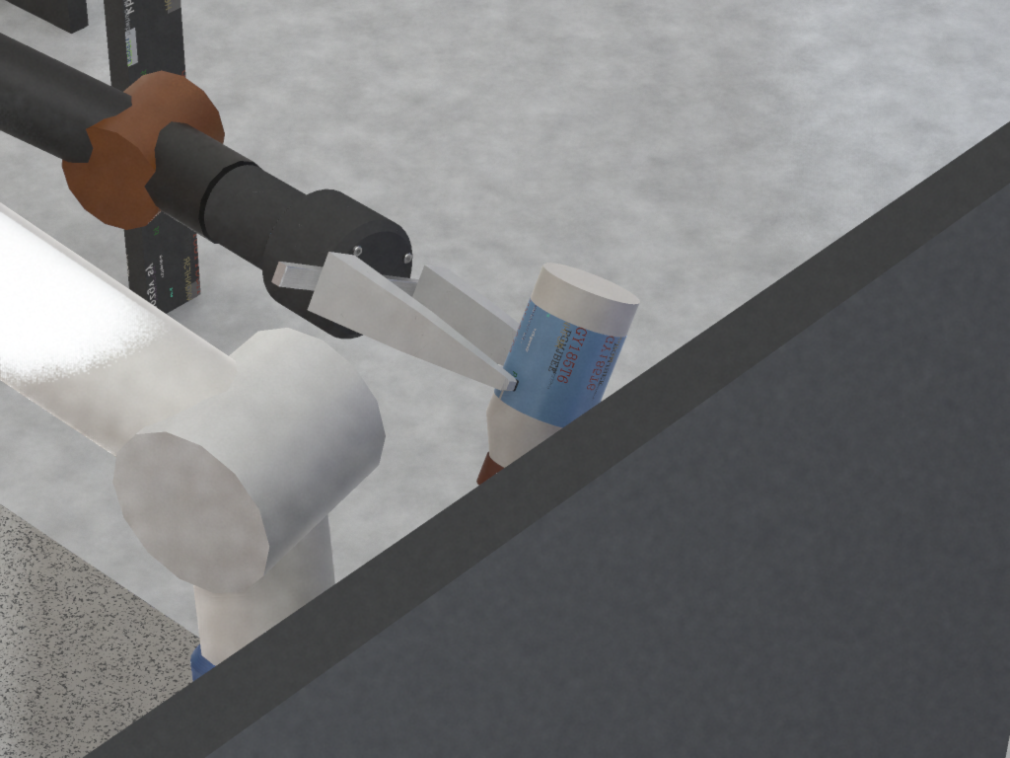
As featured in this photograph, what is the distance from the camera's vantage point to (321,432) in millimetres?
869

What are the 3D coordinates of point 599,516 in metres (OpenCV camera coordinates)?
(0.024, 0.036, 0.650)

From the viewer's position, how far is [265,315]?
3.007 meters

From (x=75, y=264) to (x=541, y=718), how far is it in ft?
0.925

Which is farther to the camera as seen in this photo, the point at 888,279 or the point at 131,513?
the point at 131,513

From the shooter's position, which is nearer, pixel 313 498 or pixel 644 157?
pixel 313 498

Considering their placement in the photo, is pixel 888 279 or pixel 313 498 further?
pixel 313 498

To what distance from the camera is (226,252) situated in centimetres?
311.5

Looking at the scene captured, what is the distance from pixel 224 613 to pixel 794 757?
207 millimetres

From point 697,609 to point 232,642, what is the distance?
227 millimetres

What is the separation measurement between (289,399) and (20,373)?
0.092 metres

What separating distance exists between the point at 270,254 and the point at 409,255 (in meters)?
0.063

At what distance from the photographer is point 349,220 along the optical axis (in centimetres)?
112.5

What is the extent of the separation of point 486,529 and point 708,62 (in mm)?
2949

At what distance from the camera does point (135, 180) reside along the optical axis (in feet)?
3.957

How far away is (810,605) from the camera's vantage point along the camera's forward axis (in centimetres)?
77.4

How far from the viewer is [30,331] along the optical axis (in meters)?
0.851

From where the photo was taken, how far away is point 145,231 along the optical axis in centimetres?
291.2

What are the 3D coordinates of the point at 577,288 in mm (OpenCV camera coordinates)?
(30, -37, 1038)

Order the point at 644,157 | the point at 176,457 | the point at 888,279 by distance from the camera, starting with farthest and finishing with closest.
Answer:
the point at 644,157 > the point at 176,457 > the point at 888,279

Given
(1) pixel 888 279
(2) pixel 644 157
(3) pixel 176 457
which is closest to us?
(1) pixel 888 279

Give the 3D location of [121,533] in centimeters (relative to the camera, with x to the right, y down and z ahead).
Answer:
(-40.8, 16.4, 267.8)

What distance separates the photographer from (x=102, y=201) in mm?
1224
